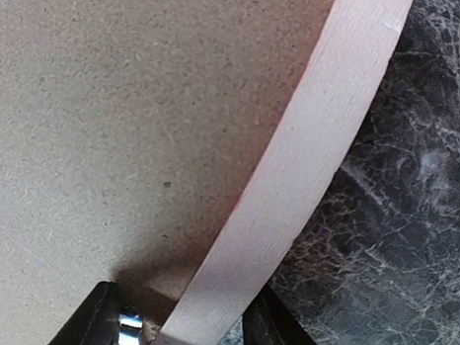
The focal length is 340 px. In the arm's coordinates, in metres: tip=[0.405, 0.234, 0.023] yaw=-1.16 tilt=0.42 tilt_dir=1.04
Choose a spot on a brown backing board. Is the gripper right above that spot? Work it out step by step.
Brown backing board: at (94, 52)
Where the gripper would land: (181, 297)
Offset right in the picture ≈ -0.025 m
Offset up in the picture ≈ 0.072 m
Picture right, in the arm's axes = (cos(yaw), sin(yaw)) = (cos(-1.16), sin(-1.16)) = (0.399, -0.917)
Picture up, in the arm's axes = (-sin(yaw), cos(yaw)) = (0.917, 0.399)
Move = offset right × picture right + offset up × picture up = -0.025 × (0.399, -0.917) + 0.072 × (0.917, 0.399) = (0.056, 0.052) m
Target = tip + move = (0.405, 0.234) + (0.056, 0.052) = (0.461, 0.286) m
Distance to move = √(0.056² + 0.052²) = 0.076 m
Lined up (within 0.02 m)? 0.076 ≥ 0.02, so no
